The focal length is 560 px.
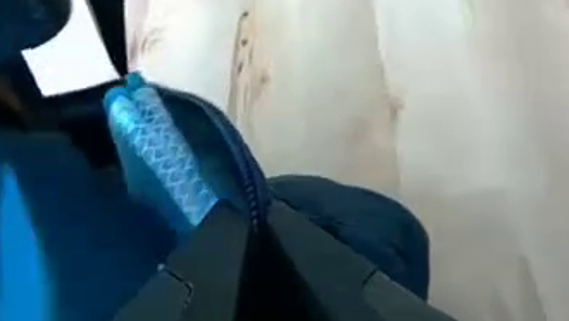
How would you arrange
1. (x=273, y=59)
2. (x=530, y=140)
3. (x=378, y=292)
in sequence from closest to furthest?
(x=378, y=292) < (x=530, y=140) < (x=273, y=59)

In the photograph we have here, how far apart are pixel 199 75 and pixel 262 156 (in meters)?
0.083

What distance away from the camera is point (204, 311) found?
6.3 cm

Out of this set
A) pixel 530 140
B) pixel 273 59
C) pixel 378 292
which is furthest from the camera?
pixel 273 59

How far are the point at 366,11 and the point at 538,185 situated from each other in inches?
5.18

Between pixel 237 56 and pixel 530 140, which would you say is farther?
pixel 237 56

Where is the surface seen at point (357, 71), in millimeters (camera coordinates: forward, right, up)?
(297, 37, 47)

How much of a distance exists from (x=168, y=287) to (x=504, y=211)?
19.6cm

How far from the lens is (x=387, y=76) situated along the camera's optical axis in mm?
289

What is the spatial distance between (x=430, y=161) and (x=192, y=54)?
0.174 m

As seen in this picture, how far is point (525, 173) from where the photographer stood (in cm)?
24.0

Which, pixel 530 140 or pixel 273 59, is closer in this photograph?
pixel 530 140

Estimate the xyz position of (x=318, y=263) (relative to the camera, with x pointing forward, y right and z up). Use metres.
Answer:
(0.080, 0.004, -0.014)

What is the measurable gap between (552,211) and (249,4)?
0.215 m

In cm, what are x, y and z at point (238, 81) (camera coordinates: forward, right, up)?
(33.0, -2.8, 4.7)

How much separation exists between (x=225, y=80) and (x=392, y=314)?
0.282 m

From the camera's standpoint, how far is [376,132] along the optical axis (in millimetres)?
277

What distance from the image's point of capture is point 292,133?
0.297 meters

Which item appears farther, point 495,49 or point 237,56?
point 237,56

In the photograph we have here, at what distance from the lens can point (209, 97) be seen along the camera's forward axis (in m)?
0.335

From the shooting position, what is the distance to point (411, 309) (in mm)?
69

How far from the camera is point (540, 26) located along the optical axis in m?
0.266

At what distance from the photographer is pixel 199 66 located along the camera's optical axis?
35.1 cm
